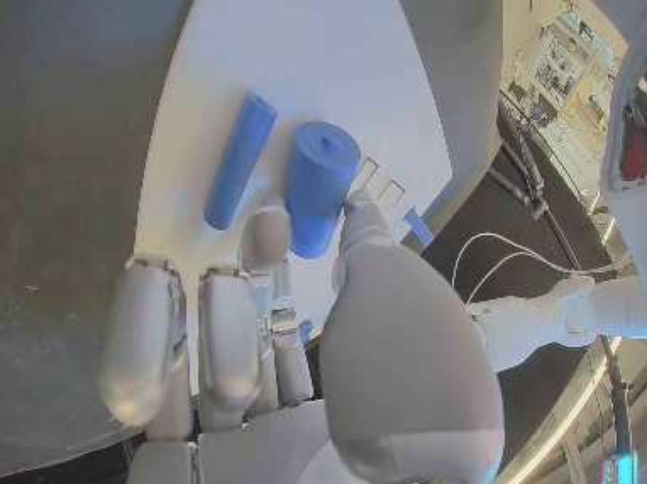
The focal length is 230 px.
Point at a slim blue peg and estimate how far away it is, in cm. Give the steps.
Pixel: (241, 161)
Edge pixels: (213, 227), (263, 100)
Apparent size = √((263 - 213)² + (227 - 100)²) = 136 px
Physical size ≈ 4.9 cm
Distance = focal length × physical size / apparent size = 230 × 4.9 / 136 = 8.3 cm
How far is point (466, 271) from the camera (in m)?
0.64
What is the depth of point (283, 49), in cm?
7.6
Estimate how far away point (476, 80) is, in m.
0.18
